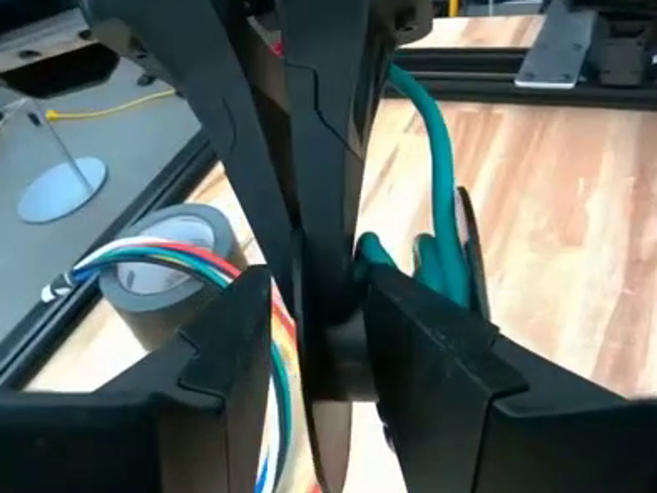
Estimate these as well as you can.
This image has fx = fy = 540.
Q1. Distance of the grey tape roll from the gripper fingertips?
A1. approx 27.5 cm

